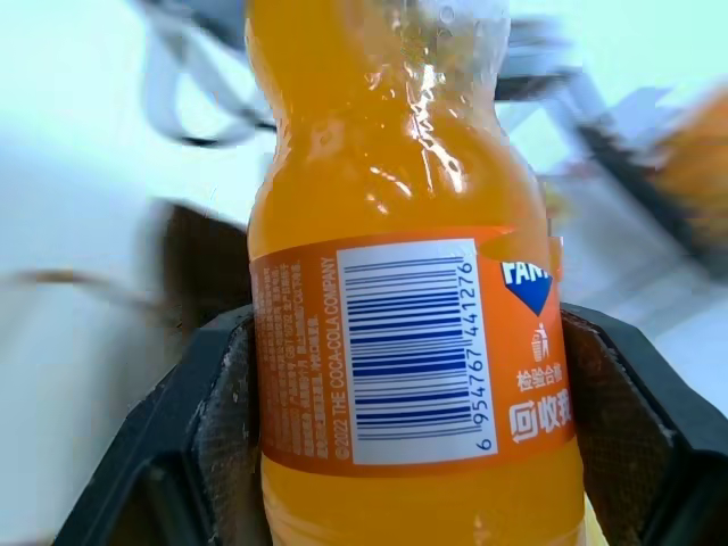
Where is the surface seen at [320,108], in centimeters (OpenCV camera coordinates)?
(-0.7, -3.0, 8.4)

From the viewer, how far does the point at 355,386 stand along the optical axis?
66 mm

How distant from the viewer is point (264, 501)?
0.08m

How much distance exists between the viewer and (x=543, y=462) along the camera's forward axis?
6.8cm

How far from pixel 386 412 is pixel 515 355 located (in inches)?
0.84

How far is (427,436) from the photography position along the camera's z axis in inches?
2.52

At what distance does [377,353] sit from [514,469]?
0.03m

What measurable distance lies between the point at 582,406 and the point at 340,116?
0.07 metres

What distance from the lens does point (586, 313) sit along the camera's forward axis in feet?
0.26

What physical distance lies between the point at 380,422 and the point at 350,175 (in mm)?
39

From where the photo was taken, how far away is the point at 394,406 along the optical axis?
0.213 feet

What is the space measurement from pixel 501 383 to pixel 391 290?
0.84 inches

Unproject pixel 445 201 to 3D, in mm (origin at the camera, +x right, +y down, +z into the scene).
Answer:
(14, -11, 70)

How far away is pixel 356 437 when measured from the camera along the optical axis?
0.07m

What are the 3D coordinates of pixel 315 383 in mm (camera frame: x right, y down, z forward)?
(-6, 17, 69)

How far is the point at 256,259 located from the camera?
0.08 m

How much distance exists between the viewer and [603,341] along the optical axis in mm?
73

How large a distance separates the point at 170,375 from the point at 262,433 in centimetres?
2.1
